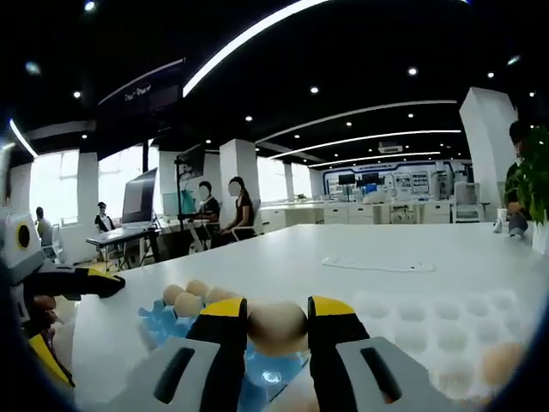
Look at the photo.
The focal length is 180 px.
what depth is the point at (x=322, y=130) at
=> 482.9 centimeters
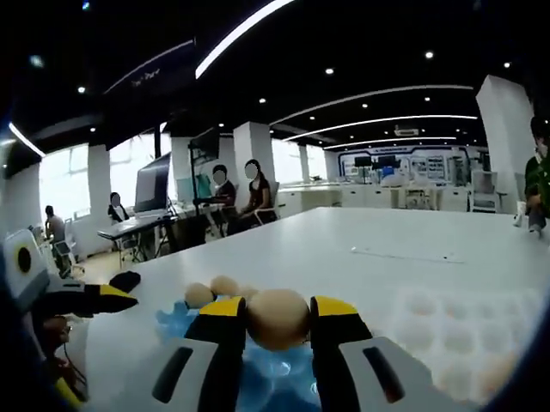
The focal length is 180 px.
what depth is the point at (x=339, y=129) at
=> 553.5 centimeters
